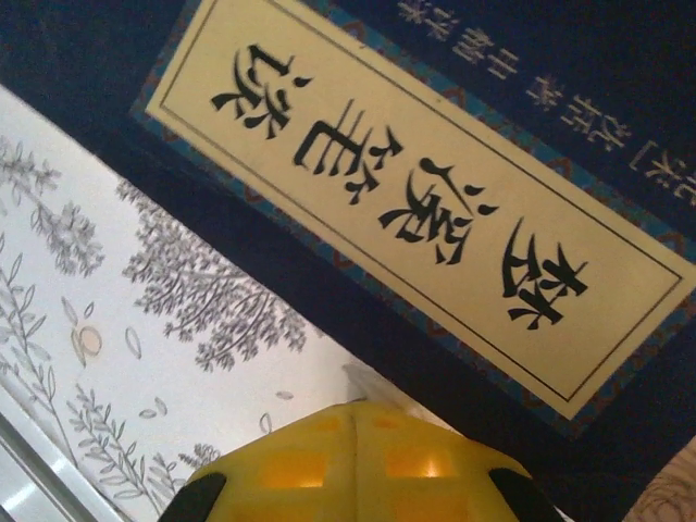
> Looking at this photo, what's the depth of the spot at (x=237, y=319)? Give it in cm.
9.7
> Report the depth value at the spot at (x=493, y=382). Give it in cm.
7.6
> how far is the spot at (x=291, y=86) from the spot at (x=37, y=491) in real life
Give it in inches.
5.7
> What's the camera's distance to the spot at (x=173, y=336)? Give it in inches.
4.1
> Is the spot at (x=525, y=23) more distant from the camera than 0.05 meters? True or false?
True.
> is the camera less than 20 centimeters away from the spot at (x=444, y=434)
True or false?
True.
